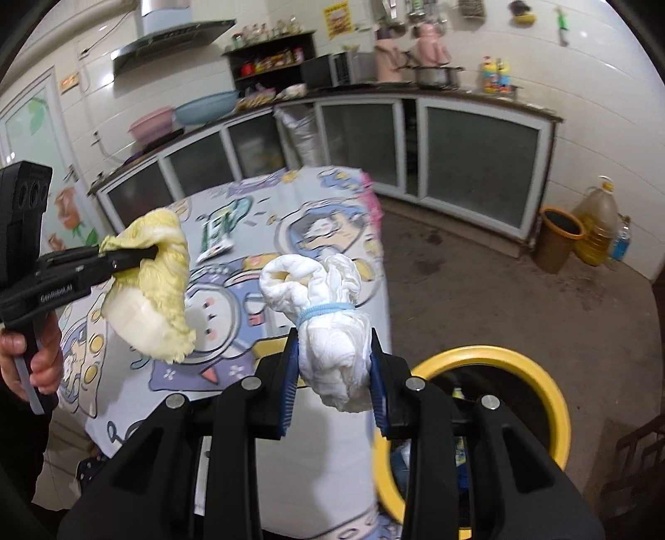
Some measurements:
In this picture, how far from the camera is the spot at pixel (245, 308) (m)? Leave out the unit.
0.361

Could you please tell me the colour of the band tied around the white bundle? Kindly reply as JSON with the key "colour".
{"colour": "light blue"}

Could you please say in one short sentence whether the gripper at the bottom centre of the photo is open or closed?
The gripper is partly open, with its jaws held apart around a white bundle.

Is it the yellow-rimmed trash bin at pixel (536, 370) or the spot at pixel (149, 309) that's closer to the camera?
spot at pixel (149, 309)

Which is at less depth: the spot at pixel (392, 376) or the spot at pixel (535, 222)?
spot at pixel (392, 376)

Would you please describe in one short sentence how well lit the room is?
The room is fairly well lit, with the objects and surfaces clearly visible.

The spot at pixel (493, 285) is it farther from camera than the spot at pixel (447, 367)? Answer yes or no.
Yes

